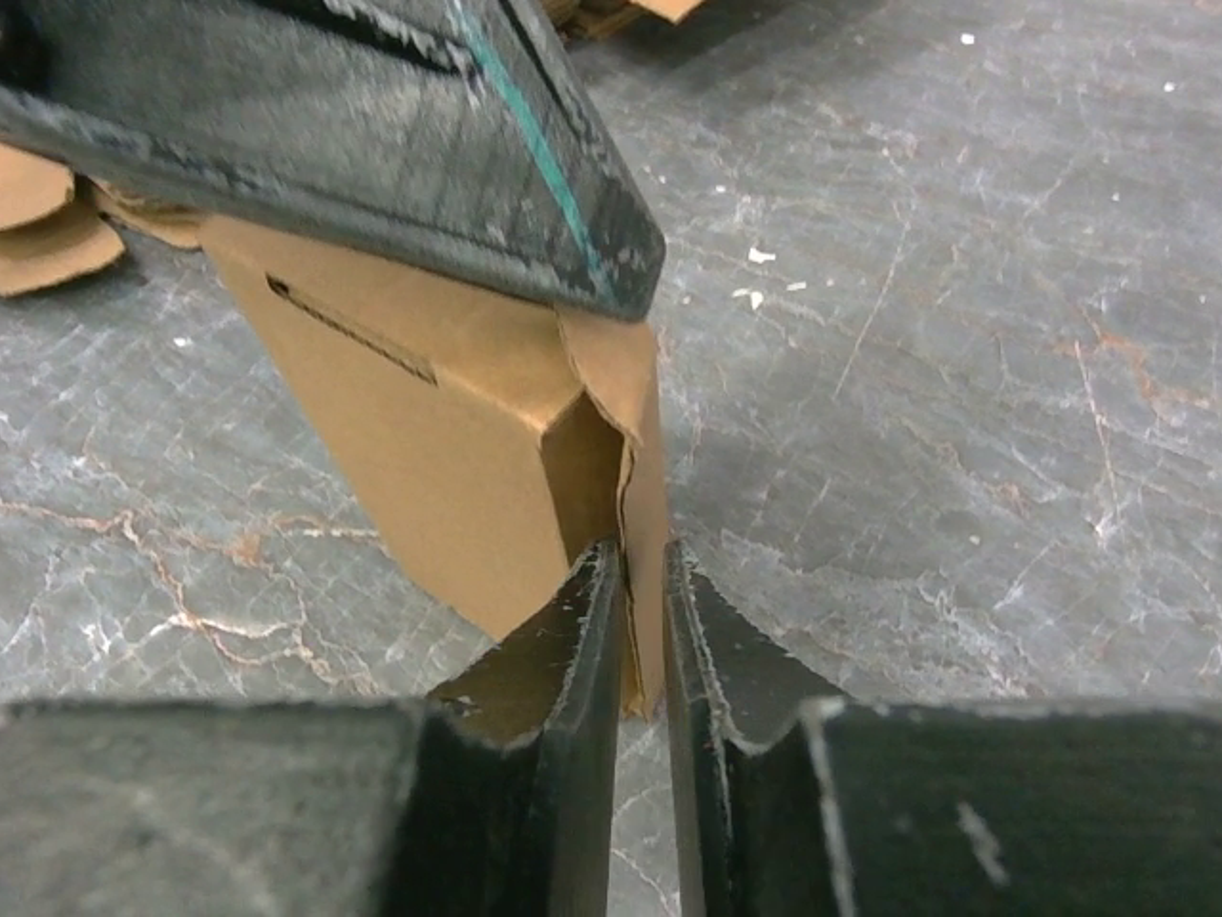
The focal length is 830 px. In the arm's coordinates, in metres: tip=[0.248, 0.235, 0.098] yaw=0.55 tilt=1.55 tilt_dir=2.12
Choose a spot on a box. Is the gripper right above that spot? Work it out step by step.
Box: pixel (476, 392)
Going straight down, the gripper lands at: (640, 553)
Gap right in the picture ≈ -0.022 m
Gap up in the picture ≈ 0.006 m
Picture right, in the arm's axes = (cos(yaw), sin(yaw)) = (cos(0.55), sin(0.55)) = (0.853, 0.523)
Picture up, in the arm's axes = (-sin(yaw), cos(yaw)) = (-0.523, 0.853)
Move = gap right × picture right + gap up × picture up = -0.022 × (0.853, 0.523) + 0.006 × (-0.523, 0.853) = (-0.022, -0.006) m
Target = tip + move = (0.248, 0.235) + (-0.022, -0.006) = (0.226, 0.229) m
Distance to move = √((-0.022)² + (-0.006)²) = 0.023 m
Lined up (within 0.02 m)? 0.023 ≥ 0.02, so no
